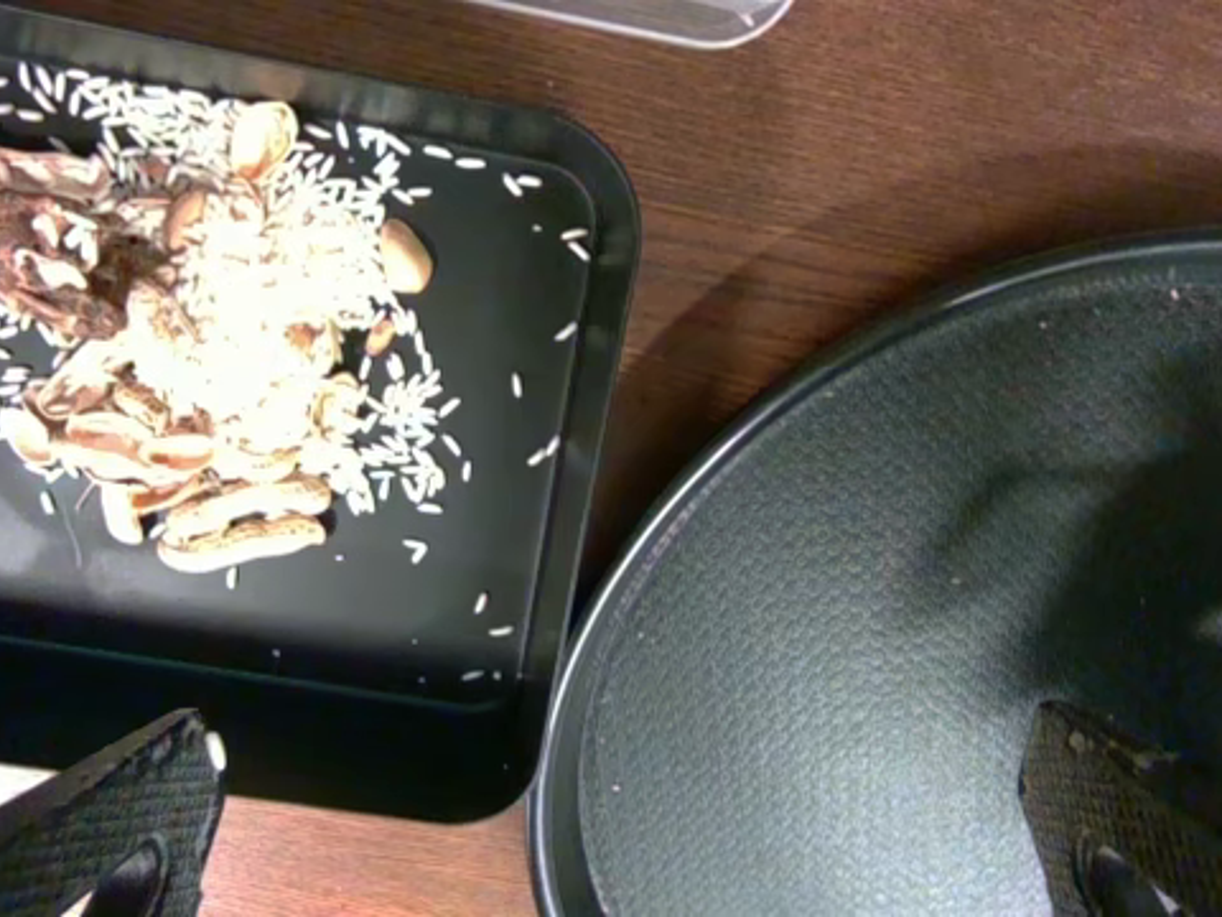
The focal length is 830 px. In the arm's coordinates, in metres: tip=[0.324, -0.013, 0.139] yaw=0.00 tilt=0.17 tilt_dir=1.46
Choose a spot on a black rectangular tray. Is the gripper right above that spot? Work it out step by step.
Black rectangular tray: at (42, 640)
Spot straight below the gripper: (616, 431)
Offset right in the picture ≈ -0.177 m
Offset up in the picture ≈ -0.066 m
Picture right, in the arm's axes = (cos(yaw), sin(yaw)) = (cos(0.00), sin(0.00)) = (1.000, 0.000)
Picture up, in the arm's axes = (-sin(yaw), cos(yaw)) = (0.000, 1.000)
Move = offset right · picture right + offset up · picture up = -0.177 · (1.000, 0.000) + (-0.066) · (0.000, 1.000) = (-0.177, -0.066) m
Target = tip + move = (0.324, -0.013) + (-0.177, -0.066) = (0.147, -0.079) m
Distance to move = √((-0.177)² + (-0.066)²) = 0.189 m
Lined up (within 0.02 m)? 0.189 ≥ 0.02, so no
